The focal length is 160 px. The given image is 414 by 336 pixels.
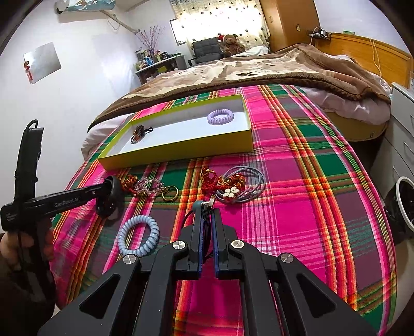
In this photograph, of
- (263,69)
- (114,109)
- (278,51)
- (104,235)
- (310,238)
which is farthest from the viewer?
(278,51)

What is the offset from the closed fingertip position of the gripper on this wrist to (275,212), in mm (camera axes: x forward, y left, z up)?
(9, -65, 0)

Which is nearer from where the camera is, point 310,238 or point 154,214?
point 310,238

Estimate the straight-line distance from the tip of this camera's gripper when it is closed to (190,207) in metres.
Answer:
0.044

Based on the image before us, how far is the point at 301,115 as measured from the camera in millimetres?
238

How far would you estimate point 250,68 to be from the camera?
3.058 ft

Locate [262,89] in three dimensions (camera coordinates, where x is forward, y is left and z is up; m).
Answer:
(0.365, -0.152, 0.226)

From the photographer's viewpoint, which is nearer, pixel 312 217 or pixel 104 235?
pixel 312 217

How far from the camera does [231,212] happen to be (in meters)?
0.152

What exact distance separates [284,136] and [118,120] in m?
0.724

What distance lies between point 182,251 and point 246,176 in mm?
130

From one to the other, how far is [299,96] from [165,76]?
1.549 metres

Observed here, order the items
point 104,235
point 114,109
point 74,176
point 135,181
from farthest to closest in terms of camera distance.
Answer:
point 114,109 → point 74,176 → point 135,181 → point 104,235

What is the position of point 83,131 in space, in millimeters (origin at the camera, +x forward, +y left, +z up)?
(1230, 1243, 426)

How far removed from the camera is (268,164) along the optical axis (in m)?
0.183

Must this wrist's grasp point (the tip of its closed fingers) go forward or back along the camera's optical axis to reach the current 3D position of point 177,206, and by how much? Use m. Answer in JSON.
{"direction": "forward", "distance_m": 0.046}

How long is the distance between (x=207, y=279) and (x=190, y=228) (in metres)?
0.059

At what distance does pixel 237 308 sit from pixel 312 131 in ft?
0.817

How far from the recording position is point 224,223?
0.145 meters

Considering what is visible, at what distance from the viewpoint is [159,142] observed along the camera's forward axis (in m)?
0.289

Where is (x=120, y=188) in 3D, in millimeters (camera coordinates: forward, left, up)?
(199, 118, -20)

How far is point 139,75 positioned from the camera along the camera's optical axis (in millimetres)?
2073

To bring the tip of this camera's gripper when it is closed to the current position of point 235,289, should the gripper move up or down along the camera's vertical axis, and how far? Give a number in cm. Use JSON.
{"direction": "down", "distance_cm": 5.4}

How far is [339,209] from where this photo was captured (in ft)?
0.375

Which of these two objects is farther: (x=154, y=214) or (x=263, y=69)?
(x=263, y=69)

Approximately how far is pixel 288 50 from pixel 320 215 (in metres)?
1.968

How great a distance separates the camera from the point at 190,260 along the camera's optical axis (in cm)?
6.6
